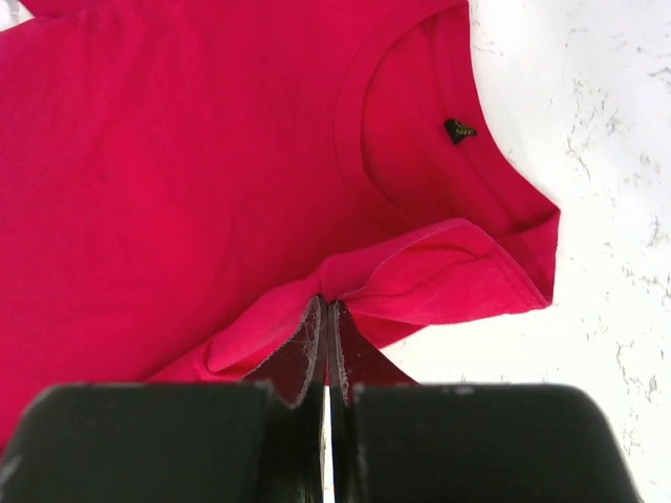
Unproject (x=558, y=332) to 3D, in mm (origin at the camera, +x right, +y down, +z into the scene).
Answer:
(155, 55, 281)

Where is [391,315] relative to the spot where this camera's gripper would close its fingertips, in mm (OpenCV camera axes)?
(34, 15, 80)

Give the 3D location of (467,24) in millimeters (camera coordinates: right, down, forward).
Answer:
(84, -143, 255)

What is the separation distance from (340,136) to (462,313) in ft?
0.456

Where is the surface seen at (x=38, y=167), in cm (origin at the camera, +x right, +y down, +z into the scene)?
(-22.8, -6.6, 31.3)

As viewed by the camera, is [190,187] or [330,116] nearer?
[330,116]

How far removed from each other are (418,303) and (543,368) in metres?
0.127

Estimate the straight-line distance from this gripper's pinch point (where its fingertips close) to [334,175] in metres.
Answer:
0.151

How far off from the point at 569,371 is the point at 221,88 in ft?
1.027

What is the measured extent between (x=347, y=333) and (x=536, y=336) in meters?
0.226

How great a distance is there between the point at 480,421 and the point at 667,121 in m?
0.312

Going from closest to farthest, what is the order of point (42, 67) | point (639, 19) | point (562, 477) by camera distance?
1. point (562, 477)
2. point (639, 19)
3. point (42, 67)

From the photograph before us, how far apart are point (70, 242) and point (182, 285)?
9.9 cm

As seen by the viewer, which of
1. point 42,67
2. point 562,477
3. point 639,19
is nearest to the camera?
point 562,477

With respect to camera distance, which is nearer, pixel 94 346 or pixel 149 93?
pixel 149 93

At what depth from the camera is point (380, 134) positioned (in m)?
0.272

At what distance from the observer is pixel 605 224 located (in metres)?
0.267

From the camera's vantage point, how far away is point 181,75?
0.944 feet

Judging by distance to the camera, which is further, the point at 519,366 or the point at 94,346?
the point at 94,346

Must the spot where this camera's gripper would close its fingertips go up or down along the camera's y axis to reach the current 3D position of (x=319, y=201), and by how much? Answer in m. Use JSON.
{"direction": "up", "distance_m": 0.056}

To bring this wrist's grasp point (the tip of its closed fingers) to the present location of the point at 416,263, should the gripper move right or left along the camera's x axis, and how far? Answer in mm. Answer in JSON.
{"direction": "right", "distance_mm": 46}

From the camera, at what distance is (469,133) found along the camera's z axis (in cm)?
25.7

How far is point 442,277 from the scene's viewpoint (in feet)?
0.736

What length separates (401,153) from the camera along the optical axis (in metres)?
0.272

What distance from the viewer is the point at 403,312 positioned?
0.228 metres

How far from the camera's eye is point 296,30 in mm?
272

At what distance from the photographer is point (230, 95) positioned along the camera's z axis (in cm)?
28.5
